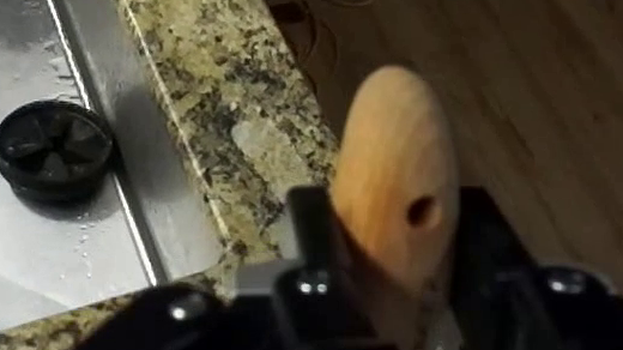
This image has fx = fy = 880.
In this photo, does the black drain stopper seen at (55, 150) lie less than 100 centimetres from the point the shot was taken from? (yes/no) Yes.
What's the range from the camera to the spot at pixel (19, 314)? Depth: 58.4 centimetres.
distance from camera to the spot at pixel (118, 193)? About 64.5 centimetres.
